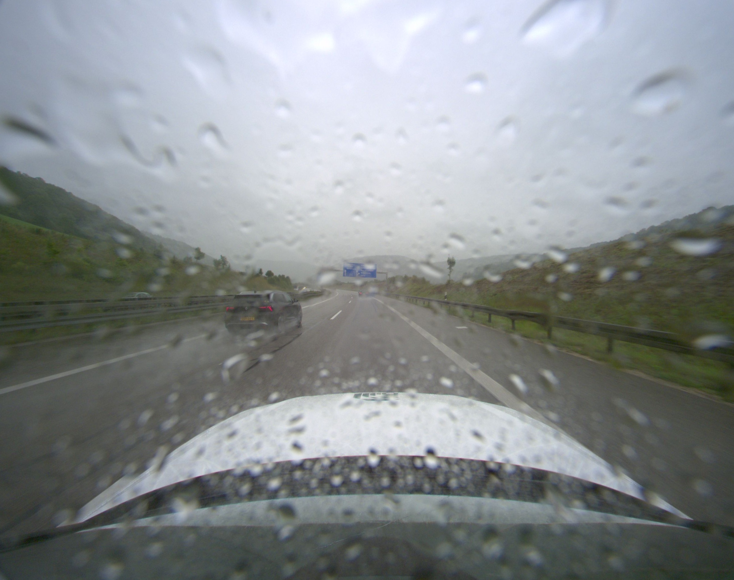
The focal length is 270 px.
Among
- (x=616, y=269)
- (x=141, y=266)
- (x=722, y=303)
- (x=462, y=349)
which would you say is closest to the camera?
(x=462, y=349)

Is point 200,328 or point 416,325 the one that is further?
point 416,325

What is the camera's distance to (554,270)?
1783cm

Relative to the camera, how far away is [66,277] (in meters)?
33.6

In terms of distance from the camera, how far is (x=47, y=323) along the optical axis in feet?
30.1

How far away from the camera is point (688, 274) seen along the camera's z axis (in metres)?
9.50

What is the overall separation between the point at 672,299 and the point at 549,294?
6.01 meters

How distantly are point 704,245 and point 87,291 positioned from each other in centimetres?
5202

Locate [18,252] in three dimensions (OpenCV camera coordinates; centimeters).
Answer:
(-4286, -432, 3328)

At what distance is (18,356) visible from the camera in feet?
27.4

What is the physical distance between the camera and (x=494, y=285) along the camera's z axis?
76.7 ft

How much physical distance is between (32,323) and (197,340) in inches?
245

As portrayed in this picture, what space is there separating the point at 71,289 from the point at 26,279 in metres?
3.41

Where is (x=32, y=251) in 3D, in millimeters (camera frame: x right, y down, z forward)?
(-43469, -4599, 35137)

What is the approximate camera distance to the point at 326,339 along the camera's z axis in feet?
27.2

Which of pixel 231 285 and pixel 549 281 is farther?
pixel 549 281

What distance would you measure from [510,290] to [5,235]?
5914 centimetres

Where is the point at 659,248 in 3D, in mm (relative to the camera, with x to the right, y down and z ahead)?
(12764, -1762, 12179)

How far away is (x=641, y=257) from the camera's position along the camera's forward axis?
41.2 ft

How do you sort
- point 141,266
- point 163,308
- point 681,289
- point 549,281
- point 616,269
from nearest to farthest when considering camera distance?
1. point 681,289
2. point 616,269
3. point 163,308
4. point 549,281
5. point 141,266

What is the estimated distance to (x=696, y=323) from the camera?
24.3 ft

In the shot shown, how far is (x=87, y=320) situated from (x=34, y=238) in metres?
48.3

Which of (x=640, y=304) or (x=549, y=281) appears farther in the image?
(x=549, y=281)
